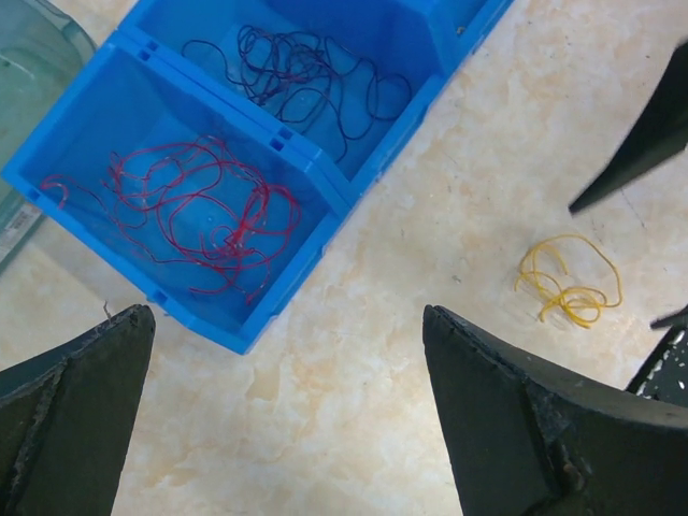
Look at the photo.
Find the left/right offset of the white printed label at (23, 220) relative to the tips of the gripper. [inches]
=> 9.6 left
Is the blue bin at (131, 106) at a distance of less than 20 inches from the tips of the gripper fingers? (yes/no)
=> Yes.
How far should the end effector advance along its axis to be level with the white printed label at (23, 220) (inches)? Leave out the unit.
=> 8.6
